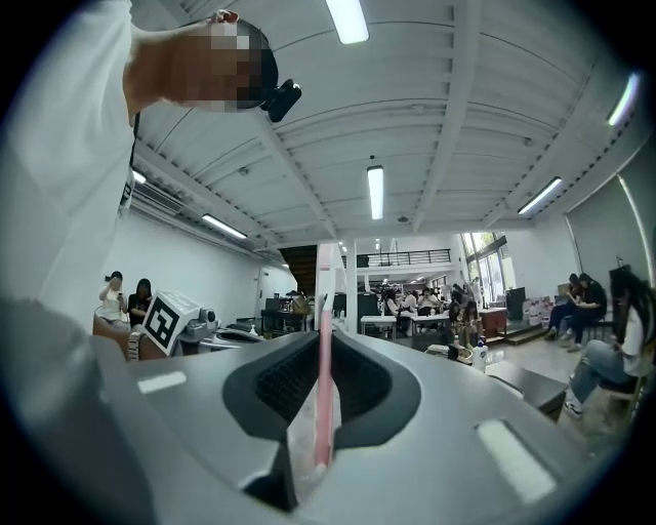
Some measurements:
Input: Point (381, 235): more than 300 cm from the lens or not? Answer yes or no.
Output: Yes
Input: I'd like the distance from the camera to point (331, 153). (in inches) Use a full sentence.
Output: The depth of point (331, 153) is 67.4 in.
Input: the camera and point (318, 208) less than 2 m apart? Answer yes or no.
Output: No
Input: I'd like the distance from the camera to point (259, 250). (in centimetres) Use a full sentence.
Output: Point (259, 250) appears at a camera distance of 443.8 cm.
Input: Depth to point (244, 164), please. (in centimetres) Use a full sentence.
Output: Point (244, 164) sits 179.7 cm from the camera.
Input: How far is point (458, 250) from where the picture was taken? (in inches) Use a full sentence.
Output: Measured from the camera, point (458, 250) is 186.8 in away.
